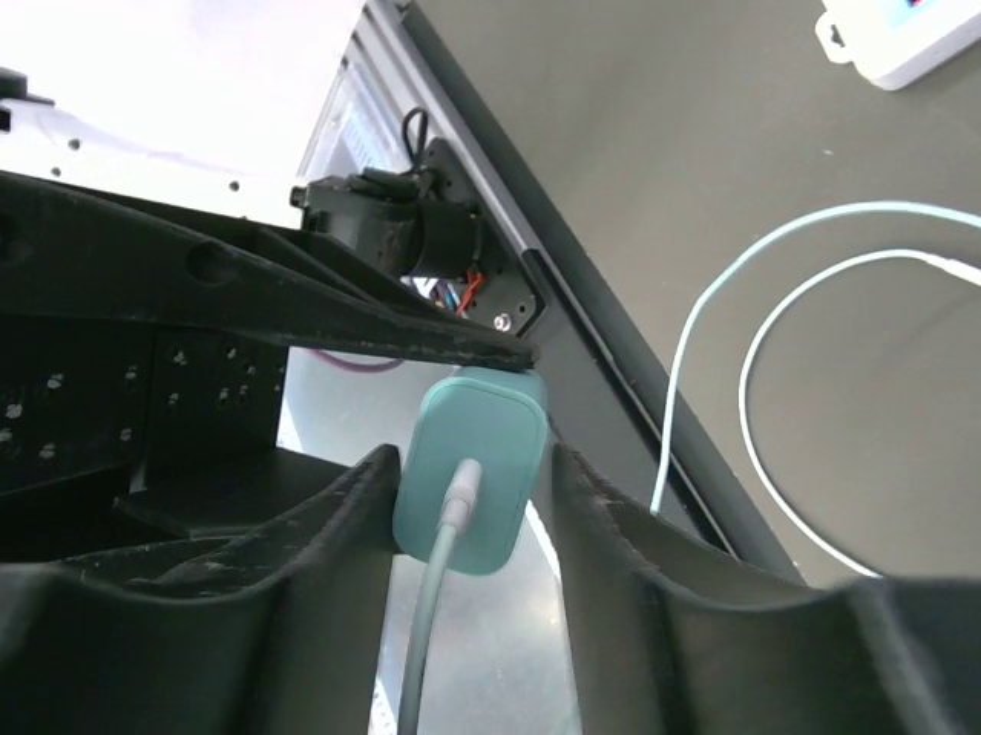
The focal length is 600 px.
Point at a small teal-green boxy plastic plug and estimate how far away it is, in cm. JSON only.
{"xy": [482, 414], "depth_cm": 12.6}
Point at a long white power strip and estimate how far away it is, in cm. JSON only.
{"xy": [894, 39], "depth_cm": 24.7}
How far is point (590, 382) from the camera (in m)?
0.42
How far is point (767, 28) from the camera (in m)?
0.31
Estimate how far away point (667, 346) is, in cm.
37.1
